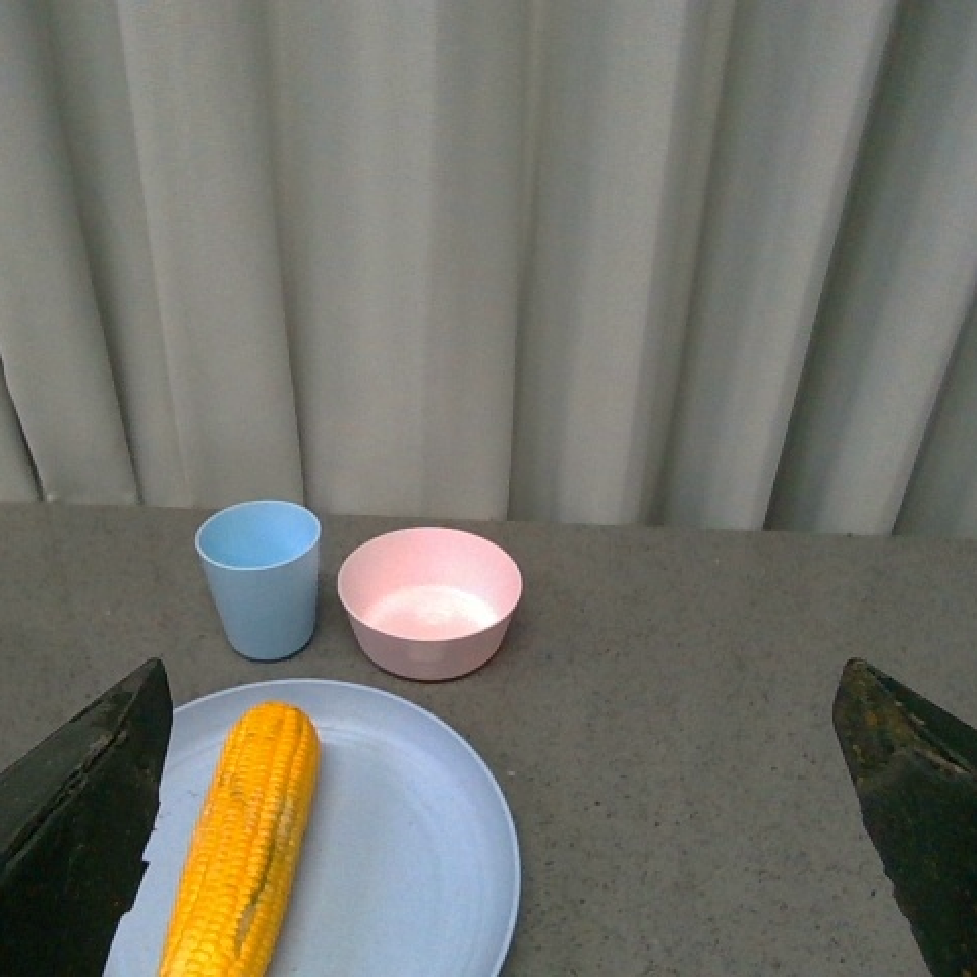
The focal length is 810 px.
Could the gripper sweep through the whole right half of the photo and hit the corn? Answer: No.
If the camera moved only as far as the corn is away, would it still fall short of the cup? Answer: Yes.
From which side should air be blown at the cup to move it away from the photo's middle, right or left? Answer: Right.
